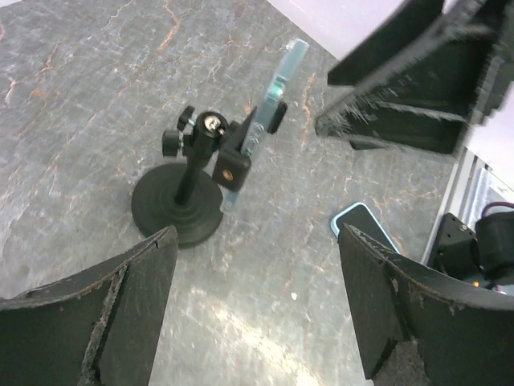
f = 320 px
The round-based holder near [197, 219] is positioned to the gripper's left.
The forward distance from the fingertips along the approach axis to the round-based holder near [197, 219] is 5.5 inches.
